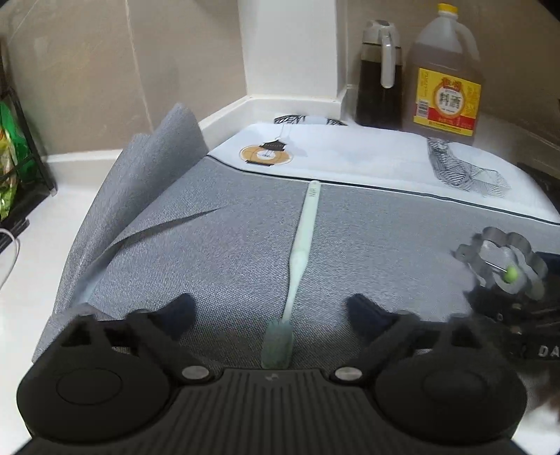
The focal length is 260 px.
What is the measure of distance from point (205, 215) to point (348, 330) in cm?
15.4

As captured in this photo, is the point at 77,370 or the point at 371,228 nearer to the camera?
the point at 77,370

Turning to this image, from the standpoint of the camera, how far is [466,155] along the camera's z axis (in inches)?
10.85

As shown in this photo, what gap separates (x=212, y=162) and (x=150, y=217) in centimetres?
11.2

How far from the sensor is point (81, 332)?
7.3cm

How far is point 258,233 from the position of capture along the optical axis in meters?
0.204

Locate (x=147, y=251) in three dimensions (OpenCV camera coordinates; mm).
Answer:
(-99, 12, 191)

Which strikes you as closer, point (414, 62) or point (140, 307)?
point (140, 307)

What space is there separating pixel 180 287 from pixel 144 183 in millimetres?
107

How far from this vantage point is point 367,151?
29.7 cm

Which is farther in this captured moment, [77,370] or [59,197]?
[59,197]

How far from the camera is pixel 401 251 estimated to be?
0.582 ft

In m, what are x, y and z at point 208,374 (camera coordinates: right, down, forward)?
(-0.017, 0.036, 0.059)

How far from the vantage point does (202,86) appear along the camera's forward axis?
27.7 centimetres

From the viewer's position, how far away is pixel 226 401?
1.96 inches

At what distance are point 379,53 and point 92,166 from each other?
45.5 cm

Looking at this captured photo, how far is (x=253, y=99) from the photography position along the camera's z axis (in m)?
0.381

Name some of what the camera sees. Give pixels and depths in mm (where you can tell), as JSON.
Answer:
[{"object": "grey cloth", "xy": [210, 252], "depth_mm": 191}, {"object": "ring", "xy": [504, 242]}, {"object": "pale green toothbrush", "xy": [301, 245], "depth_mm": 188}]
